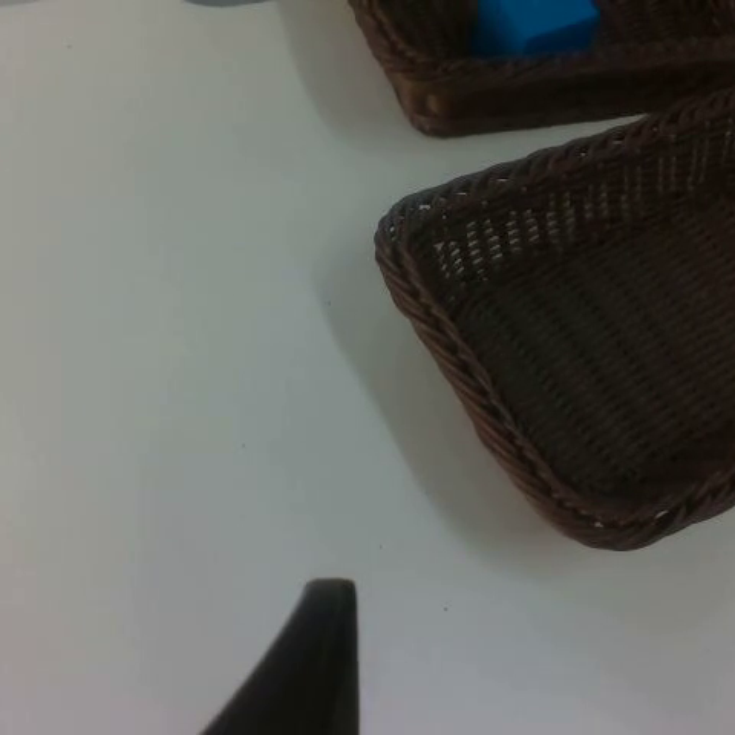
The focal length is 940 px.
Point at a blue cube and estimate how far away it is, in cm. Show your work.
Pixel: (510, 26)
Edges: (475, 28), (596, 28)
Span in the image = 596 − 475 = 121 px
Real span ≈ 6.9 cm
Distance = focal length × real span ÷ span in the image = 940 × 6.9 ÷ 121 = 53.6 cm
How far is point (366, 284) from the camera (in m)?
0.493
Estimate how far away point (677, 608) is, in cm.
41.8
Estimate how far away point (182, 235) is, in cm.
49.6
